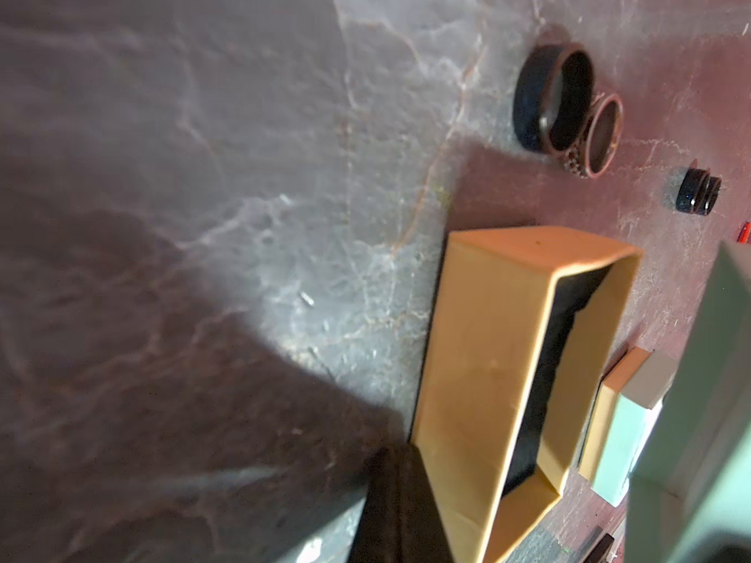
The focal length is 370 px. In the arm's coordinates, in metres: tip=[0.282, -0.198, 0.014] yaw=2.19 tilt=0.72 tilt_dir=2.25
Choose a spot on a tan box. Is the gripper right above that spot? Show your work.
Tan box: pixel (504, 267)
Where the gripper would land: (398, 466)
Error right in the picture ≈ 0.016 m
Error up in the picture ≈ 0.053 m
Picture right, in the arm's axes = (cos(yaw), sin(yaw)) = (cos(2.19), sin(2.19)) = (-0.580, 0.814)
Picture up, in the arm's axes = (-sin(yaw), cos(yaw)) = (-0.814, -0.580)
Move = error right · picture right + error up · picture up = 0.016 · (-0.580, 0.814) + 0.053 · (-0.814, -0.580) = (-0.052, -0.018) m
New position = tip + move = (0.282, -0.198) + (-0.052, -0.018) = (0.230, -0.216) m
Distance to move = √((-0.052)² + (-0.018)²) = 0.055 m
Lined up (within 0.02 m)? 0.055 ≥ 0.02, so no
